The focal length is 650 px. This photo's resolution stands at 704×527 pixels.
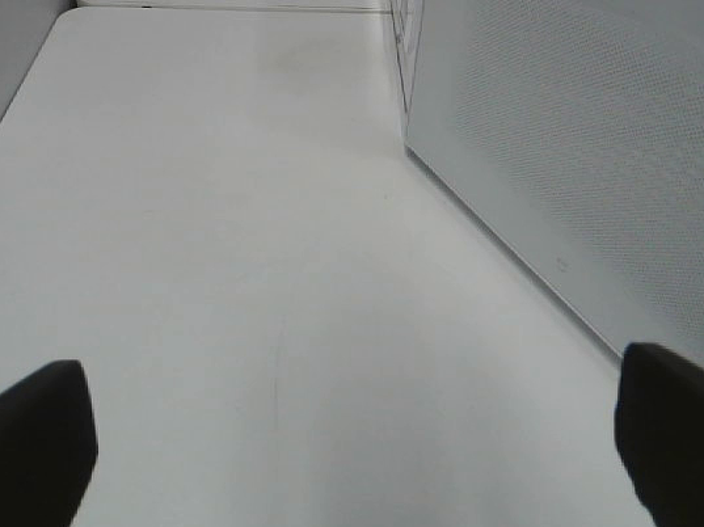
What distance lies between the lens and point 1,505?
0.309 feet

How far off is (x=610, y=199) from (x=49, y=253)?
377 mm

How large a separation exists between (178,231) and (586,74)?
0.301 m

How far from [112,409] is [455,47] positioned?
32.0 centimetres

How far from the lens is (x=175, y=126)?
561 mm

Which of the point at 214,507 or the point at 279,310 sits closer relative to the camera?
the point at 214,507

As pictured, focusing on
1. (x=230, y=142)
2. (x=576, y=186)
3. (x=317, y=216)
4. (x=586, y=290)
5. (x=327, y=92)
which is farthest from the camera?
(x=327, y=92)

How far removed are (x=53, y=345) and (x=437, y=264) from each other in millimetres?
263

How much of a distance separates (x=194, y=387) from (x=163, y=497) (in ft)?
0.217

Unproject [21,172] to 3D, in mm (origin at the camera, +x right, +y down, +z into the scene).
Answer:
(-264, -73, 517)

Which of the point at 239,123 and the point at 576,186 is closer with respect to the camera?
the point at 576,186

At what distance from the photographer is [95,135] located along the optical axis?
55.0cm

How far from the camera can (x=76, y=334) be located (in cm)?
42.3

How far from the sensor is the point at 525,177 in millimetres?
426

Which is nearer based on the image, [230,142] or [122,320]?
[122,320]

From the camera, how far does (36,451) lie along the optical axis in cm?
10.2

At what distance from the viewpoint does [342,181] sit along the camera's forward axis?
525 millimetres

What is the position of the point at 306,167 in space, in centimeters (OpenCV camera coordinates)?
(-3.8, -8.0, 53.4)

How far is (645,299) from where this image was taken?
37.6cm

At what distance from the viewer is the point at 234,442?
0.382 meters

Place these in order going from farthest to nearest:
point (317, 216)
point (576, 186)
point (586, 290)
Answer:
point (317, 216), point (586, 290), point (576, 186)

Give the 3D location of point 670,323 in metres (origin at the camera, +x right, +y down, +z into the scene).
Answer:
(0.177, 0.033, 0.365)

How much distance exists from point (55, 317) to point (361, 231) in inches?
8.62
